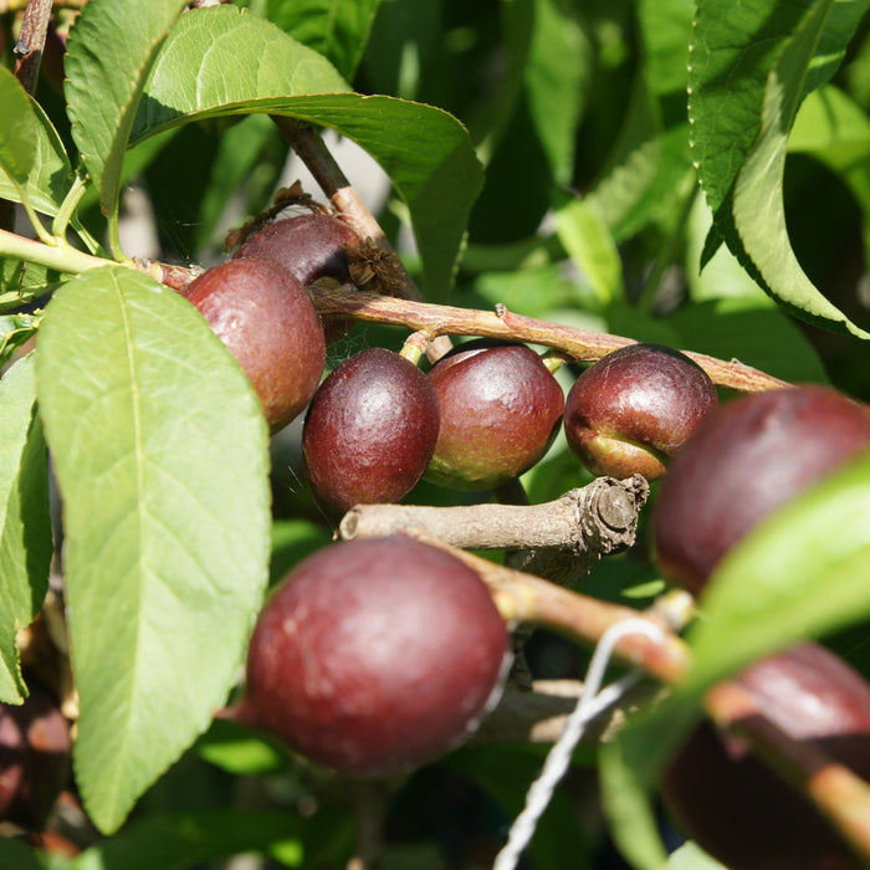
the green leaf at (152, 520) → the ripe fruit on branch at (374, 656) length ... 0.053m.
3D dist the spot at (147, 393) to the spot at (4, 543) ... 0.063m.
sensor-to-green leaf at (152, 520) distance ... 0.262m.
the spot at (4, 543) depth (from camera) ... 0.314m.
